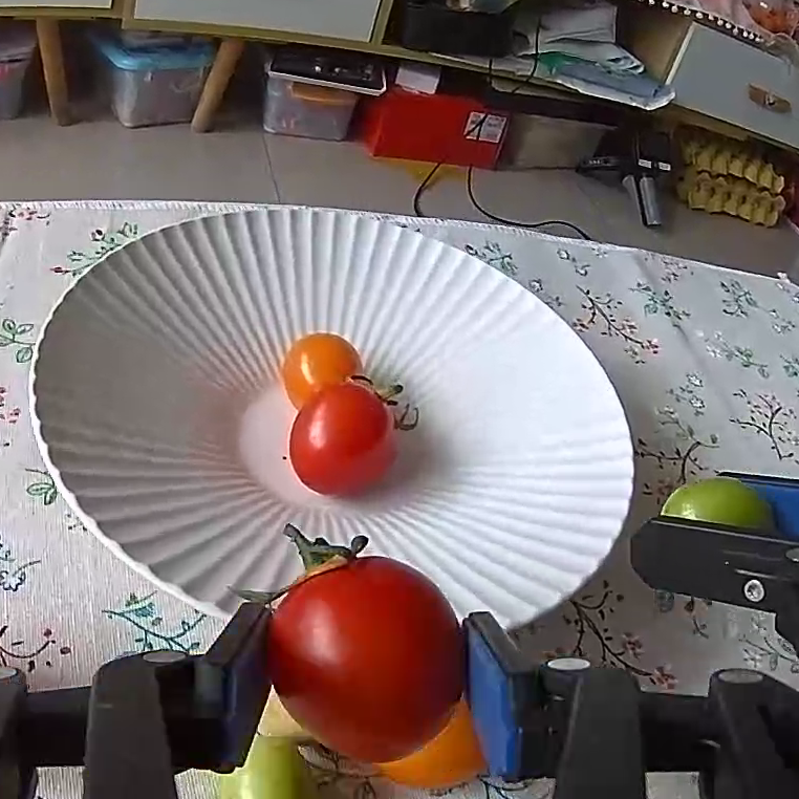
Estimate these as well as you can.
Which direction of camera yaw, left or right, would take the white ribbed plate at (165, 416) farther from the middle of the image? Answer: right
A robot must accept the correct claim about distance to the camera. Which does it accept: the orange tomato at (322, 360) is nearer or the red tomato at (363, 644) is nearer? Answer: the red tomato is nearer
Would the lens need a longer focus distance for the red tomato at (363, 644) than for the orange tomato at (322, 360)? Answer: no
